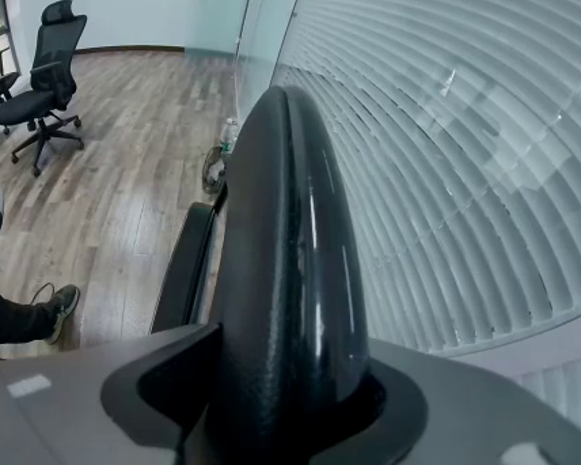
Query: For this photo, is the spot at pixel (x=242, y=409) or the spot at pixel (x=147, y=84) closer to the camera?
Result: the spot at pixel (x=242, y=409)
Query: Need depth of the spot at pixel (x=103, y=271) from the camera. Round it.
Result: 78 cm
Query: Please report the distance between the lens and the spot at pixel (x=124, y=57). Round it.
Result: 223 cm
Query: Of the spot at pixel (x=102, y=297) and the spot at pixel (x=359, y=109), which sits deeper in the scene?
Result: the spot at pixel (x=102, y=297)
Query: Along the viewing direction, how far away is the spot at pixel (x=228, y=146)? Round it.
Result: 135 cm
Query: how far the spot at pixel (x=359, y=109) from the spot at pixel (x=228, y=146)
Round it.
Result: 120 cm
